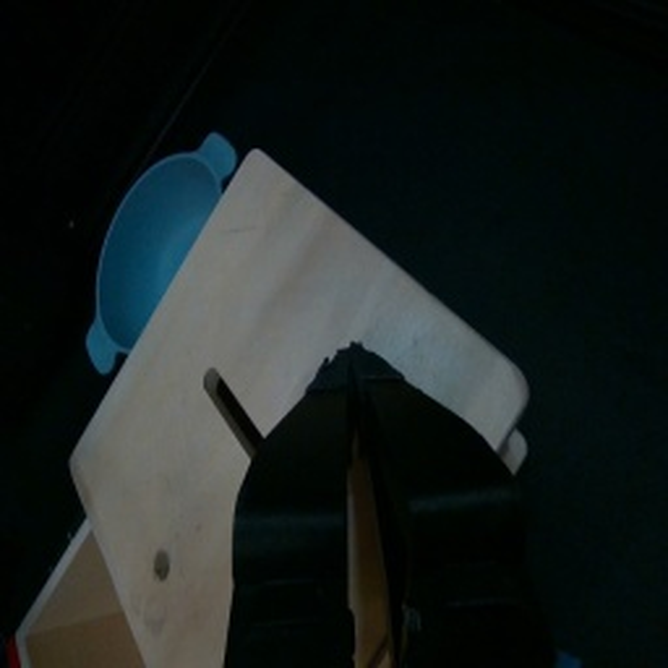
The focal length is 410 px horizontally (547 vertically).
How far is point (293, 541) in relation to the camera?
0.232 ft

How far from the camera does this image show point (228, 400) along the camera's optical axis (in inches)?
6.32

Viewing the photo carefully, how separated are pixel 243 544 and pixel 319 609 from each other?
0.60 inches

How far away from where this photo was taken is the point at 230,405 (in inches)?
6.28

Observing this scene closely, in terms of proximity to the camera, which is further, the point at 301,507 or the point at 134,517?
the point at 134,517

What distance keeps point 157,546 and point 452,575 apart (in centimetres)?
12.9

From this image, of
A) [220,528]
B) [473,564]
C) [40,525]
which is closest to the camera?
[473,564]

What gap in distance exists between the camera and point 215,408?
162 mm

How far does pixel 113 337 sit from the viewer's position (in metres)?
0.314

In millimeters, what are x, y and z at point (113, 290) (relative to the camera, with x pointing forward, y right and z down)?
(336, -181, -27)

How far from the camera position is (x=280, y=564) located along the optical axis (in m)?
0.071

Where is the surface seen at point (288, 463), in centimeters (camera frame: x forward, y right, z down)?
(8.4, -0.9, 2.0)

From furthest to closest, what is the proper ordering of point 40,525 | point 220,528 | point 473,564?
point 40,525 → point 220,528 → point 473,564

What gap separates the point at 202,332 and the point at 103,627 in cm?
16.0

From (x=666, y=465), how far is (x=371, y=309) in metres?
0.145

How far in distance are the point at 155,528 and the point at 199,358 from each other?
0.053m

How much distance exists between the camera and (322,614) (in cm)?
6.8

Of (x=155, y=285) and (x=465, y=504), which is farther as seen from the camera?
(x=155, y=285)

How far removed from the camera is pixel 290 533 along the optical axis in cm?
7.1

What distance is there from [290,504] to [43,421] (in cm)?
39.7

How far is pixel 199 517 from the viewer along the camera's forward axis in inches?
6.01

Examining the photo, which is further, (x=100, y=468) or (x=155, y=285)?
(x=155, y=285)

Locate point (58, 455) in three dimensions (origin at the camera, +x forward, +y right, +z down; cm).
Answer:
(35.0, -23.7, 7.8)
